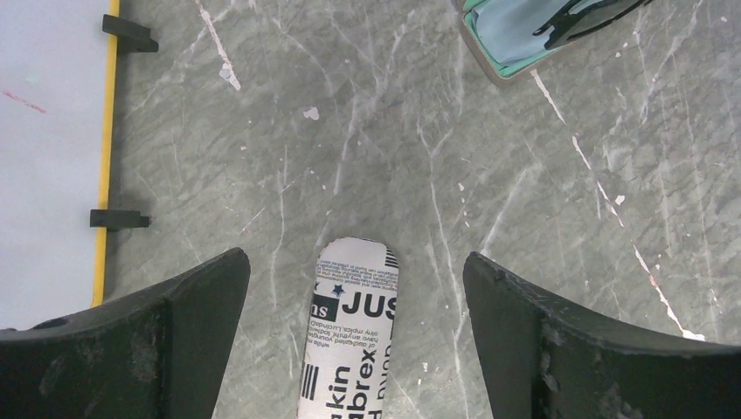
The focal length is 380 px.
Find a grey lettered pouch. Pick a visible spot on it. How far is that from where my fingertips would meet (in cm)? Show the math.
Where the fingertips would meet: pixel (354, 256), depth: about 14.9 cm
Grey lettered pouch: pixel (354, 341), depth: about 26.2 cm
Ahead = object depth - fingertip depth = 26.2 - 14.9 = 11.3 cm
Right of the fingertips: about -0.4 cm
Down from the fingertips: about 7.3 cm
Straight-line distance = sqrt(ahead^2 + right^2 + down^2) = sqrt(11.3^2 + (-0.4)^2 + 7.3^2) = 13.5 cm
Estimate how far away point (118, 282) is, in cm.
30.5
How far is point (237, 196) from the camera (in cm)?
30.9
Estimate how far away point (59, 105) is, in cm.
26.7
